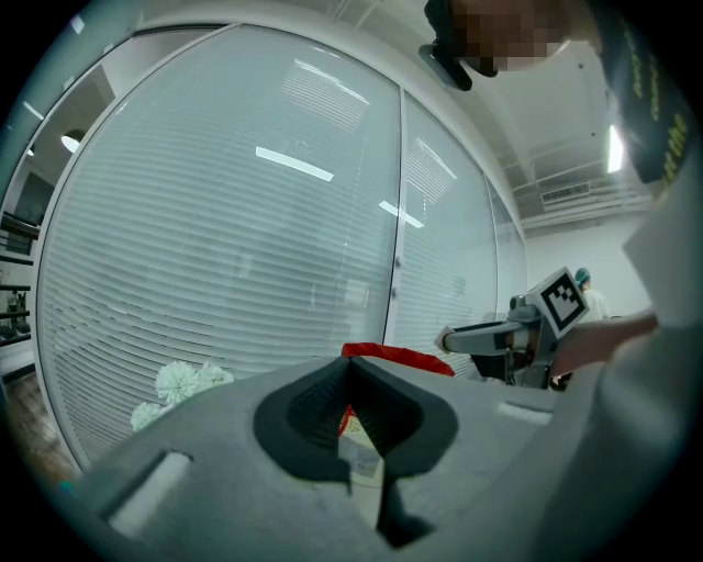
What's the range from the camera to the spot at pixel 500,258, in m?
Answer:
About 1.106m
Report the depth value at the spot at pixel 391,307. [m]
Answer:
About 0.475m
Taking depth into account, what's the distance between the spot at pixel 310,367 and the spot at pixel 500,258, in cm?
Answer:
About 164.5cm
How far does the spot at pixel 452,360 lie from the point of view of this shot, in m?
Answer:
About 0.656m
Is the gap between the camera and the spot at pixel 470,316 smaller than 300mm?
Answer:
No
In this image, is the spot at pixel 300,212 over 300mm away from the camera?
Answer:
Yes
